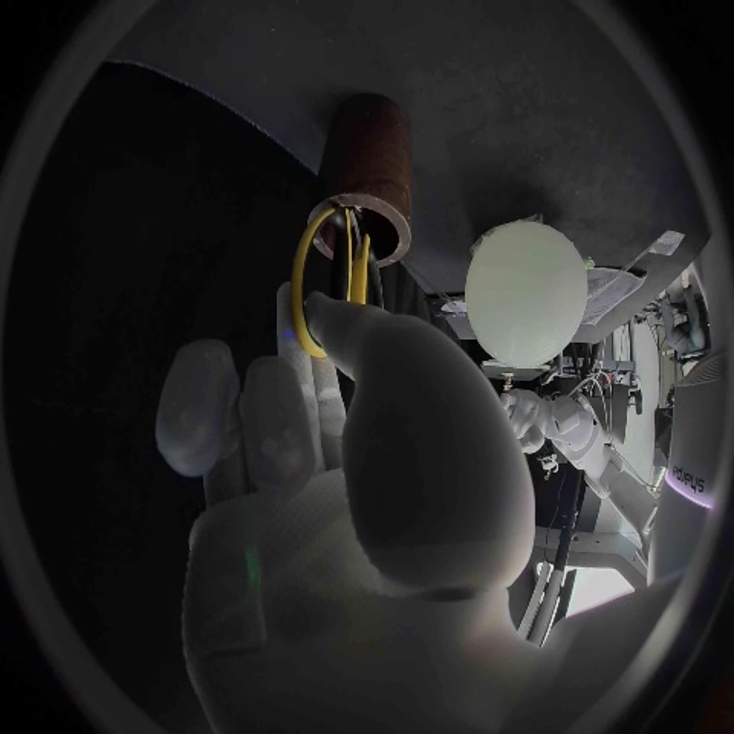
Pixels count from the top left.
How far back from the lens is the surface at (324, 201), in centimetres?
13.5 centimetres
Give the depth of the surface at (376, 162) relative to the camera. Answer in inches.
5.1 inches
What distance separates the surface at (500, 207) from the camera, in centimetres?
20.2 centimetres
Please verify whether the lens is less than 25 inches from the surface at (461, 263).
yes
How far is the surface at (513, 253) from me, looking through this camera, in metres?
0.194 metres
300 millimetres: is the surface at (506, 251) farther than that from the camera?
no
